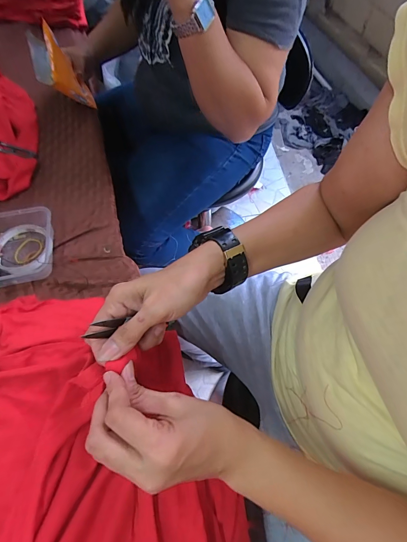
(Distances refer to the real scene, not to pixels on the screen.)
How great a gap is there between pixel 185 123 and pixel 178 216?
0.658ft

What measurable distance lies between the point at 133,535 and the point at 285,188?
132.2 cm

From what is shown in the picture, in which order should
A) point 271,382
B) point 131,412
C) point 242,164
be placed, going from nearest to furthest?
point 131,412 < point 271,382 < point 242,164

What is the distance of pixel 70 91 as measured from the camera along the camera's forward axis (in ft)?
1.83

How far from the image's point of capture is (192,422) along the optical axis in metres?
0.23

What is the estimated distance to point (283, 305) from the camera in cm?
49.2

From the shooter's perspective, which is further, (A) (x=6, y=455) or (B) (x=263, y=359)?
(B) (x=263, y=359)

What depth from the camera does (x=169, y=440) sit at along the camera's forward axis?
21.3 cm

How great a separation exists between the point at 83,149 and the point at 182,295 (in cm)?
44.7

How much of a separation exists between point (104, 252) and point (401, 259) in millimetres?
399

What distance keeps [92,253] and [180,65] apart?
389mm

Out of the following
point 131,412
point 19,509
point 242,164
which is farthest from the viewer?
point 242,164

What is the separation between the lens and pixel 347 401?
29.7 cm

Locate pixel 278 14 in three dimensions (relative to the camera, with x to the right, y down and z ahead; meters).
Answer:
(0.107, -0.364, 0.441)

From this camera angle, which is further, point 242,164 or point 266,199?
point 266,199

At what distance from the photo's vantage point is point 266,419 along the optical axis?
465 mm

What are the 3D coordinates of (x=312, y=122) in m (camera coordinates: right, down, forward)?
(0.544, -0.735, 1.528)

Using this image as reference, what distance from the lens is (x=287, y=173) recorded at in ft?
4.60

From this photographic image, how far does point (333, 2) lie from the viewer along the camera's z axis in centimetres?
161.8

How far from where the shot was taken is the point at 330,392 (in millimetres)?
311

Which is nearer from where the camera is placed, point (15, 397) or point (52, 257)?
point (15, 397)

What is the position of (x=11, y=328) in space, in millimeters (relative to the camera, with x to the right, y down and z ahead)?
(-203, 61, 325)

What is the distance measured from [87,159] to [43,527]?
0.53 m
